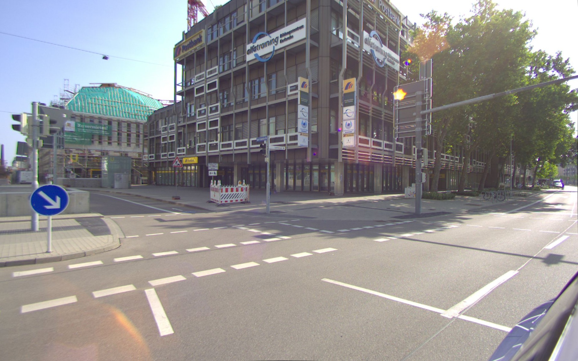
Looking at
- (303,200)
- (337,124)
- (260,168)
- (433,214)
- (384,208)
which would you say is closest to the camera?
(433,214)

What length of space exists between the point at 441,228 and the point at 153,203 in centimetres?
1601

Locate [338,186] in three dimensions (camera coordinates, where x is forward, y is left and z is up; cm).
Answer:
(2630, -471, -83)

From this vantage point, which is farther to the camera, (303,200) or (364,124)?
(364,124)

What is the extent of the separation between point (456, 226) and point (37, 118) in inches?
557

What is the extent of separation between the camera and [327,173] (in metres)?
36.1

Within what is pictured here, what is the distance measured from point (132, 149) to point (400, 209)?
194 feet

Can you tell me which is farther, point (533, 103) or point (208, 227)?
point (533, 103)

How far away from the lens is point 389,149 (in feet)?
105

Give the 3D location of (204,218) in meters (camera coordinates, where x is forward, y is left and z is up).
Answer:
(12.25, 3.31, -1.63)

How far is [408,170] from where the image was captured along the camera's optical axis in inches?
1456

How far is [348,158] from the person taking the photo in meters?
26.3

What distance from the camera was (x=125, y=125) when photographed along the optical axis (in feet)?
200

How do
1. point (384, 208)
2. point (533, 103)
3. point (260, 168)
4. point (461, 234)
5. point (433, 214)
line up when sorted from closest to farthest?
point (461, 234)
point (433, 214)
point (384, 208)
point (533, 103)
point (260, 168)

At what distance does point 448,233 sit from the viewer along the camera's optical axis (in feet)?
29.7

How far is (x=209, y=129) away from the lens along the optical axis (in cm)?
3550

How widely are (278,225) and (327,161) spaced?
2217 centimetres

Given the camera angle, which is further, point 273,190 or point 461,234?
point 273,190

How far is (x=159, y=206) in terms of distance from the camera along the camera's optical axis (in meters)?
17.3

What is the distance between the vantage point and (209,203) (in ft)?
59.8

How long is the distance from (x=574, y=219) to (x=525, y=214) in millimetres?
2027

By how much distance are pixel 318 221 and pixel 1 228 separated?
33.3 ft

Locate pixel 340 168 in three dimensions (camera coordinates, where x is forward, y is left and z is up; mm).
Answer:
(26193, -4878, 769)
